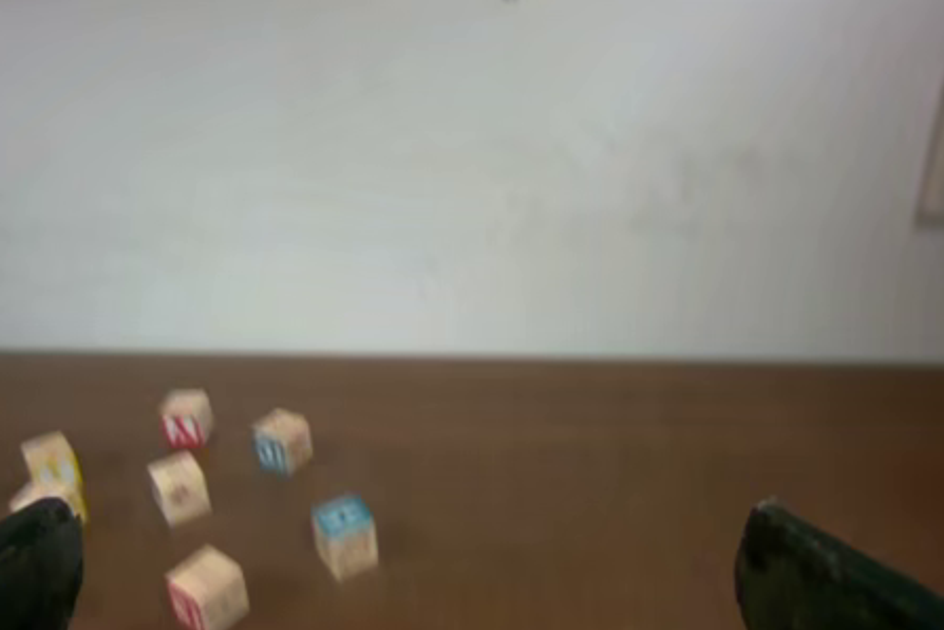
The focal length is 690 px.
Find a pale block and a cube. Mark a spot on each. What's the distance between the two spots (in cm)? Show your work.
Pale block: pixel (174, 474), depth ≈ 47.0 cm
Cube: pixel (208, 593), depth ≈ 37.1 cm
Offset in the image plane ≈ 6.4 cm
Depth offset = 47.0 − 37.1 = 9.9 cm
Distance = √(offset in the image plane² + depth offset²) = √(6.4² + 9.9²) = 11.8 cm
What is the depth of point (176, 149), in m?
0.644
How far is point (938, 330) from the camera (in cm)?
60.3
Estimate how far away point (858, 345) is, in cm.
62.0
